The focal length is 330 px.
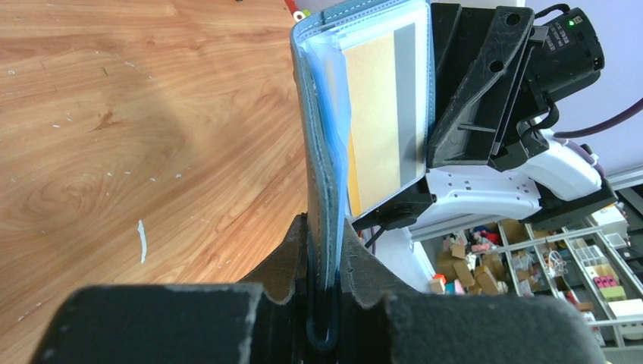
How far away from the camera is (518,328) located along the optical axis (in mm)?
32

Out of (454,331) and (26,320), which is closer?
(454,331)

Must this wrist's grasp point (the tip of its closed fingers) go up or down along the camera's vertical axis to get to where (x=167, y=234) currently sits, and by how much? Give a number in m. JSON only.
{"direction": "down", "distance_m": 0.024}

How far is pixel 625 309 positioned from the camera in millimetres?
3408

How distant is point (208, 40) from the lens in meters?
0.405

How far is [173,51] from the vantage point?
1.132ft

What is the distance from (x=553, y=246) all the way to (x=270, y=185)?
5.168 metres

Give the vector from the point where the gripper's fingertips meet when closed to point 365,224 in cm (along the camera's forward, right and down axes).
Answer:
(34.9, 5.9, 4.2)

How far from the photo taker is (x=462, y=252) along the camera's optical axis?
407.5 cm

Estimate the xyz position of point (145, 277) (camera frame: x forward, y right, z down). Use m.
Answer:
(0.245, -0.137, 0.070)

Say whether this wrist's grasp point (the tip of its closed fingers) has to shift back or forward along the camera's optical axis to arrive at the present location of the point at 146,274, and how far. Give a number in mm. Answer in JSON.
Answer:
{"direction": "forward", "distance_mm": 96}

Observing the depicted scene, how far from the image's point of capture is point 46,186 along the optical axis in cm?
21.0

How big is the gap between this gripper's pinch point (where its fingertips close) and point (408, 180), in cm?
7.4

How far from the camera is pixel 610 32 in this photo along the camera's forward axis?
55.7 centimetres

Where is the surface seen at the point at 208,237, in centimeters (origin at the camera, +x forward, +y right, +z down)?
(30.6, -11.1, 4.9)

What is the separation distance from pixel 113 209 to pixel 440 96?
24.8cm

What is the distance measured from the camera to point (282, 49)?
57.2cm

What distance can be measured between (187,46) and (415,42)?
313mm

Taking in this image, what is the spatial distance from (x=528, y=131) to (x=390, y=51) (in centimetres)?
25.4

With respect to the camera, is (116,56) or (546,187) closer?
(116,56)

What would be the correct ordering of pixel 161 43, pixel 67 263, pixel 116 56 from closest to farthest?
pixel 67 263 → pixel 116 56 → pixel 161 43

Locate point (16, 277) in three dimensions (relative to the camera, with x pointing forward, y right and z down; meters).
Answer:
(0.184, -0.176, 0.052)

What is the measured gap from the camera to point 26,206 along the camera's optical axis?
0.198 metres

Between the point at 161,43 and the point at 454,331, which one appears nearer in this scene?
the point at 454,331

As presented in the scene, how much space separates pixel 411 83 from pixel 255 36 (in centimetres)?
42.5

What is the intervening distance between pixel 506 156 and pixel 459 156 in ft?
0.499

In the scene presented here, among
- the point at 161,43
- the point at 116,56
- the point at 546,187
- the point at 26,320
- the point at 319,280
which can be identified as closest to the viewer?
the point at 319,280
